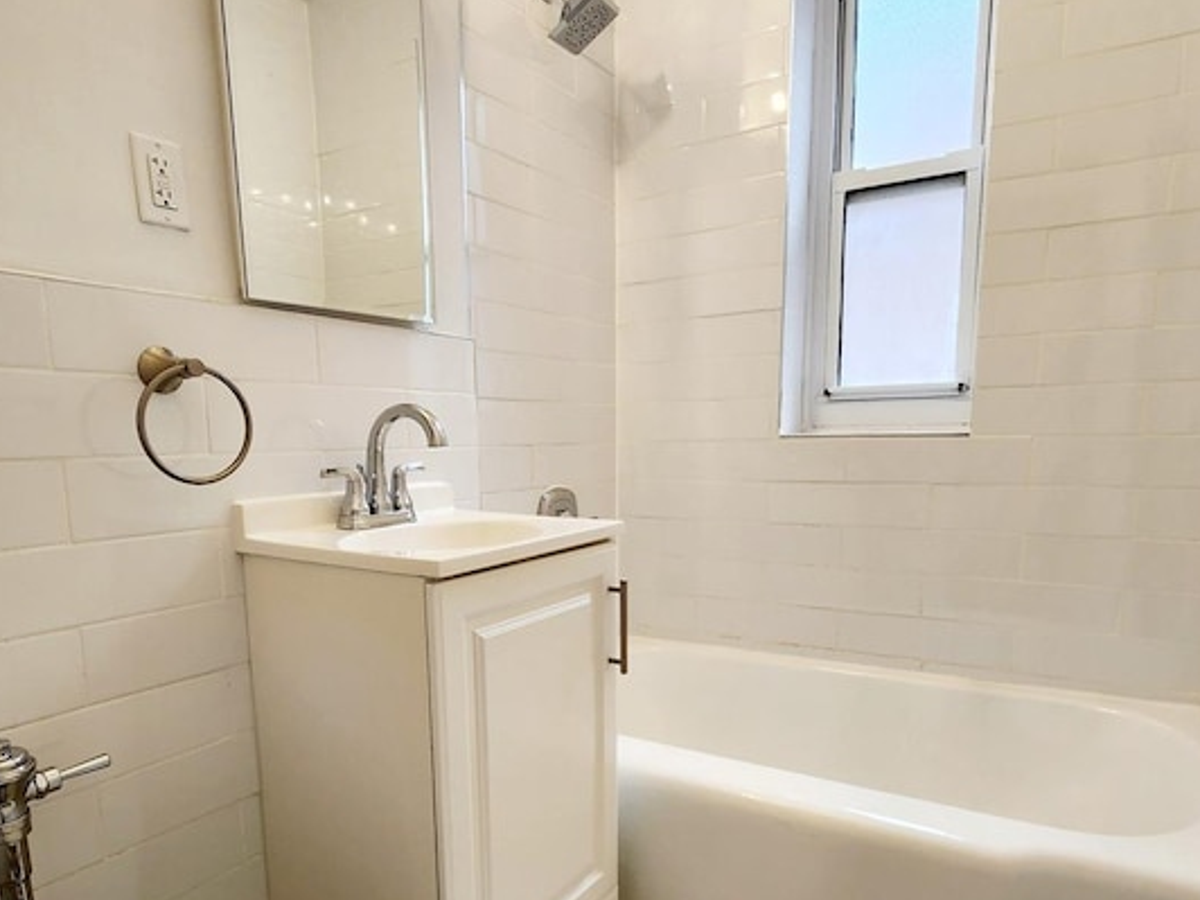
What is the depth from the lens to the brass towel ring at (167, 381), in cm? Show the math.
Edge pixels: (194, 357), (194, 488)
Real size parallel to the image plane ≈ 18.4 cm
Size in the image = 488 - 357 = 131 px
Focal length ≈ 760 px
Depth = focal length × real size / size in the image = 760 × 18.4 / 131 = 106.7 cm
